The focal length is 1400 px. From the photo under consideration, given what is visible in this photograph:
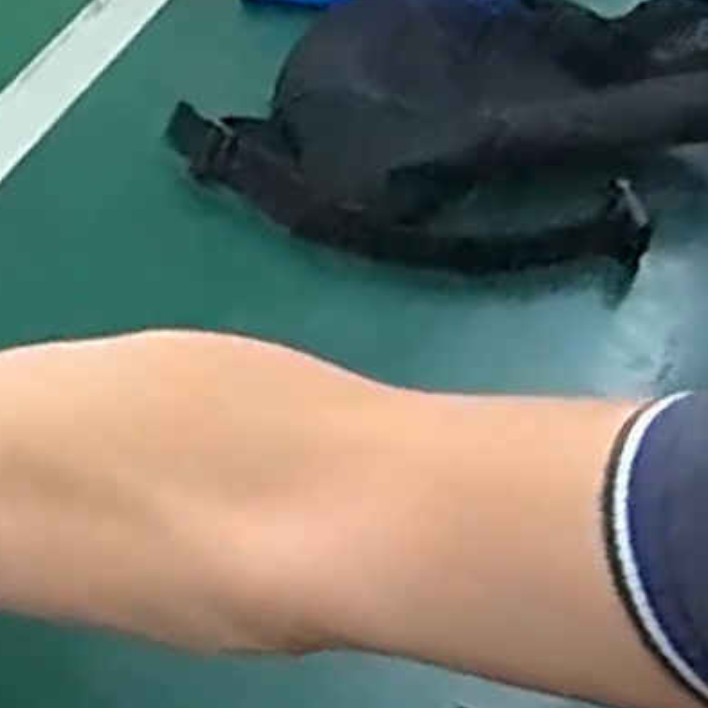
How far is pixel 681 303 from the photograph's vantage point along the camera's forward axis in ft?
2.291

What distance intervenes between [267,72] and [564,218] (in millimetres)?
234

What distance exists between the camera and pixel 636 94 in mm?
753

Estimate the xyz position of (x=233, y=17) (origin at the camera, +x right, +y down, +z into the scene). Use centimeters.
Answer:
(-7.3, -20.5, 84.0)

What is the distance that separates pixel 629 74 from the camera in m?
0.761

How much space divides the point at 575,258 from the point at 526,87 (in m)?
0.103

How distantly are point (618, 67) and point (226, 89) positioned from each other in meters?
0.229

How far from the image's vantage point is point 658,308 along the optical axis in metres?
0.698

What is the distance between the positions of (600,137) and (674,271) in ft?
0.280

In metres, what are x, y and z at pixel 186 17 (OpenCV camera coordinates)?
(-0.101, -0.203, 0.829)

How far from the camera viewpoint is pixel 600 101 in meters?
0.751

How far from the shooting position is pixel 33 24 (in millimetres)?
1339

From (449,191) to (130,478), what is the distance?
38.5cm

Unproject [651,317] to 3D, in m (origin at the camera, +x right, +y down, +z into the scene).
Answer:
(0.142, -0.018, 0.699)

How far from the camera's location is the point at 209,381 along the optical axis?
1.247 ft

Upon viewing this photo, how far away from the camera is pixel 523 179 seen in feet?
2.384

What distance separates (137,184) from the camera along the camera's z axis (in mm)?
851

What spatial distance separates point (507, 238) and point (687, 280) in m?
0.088
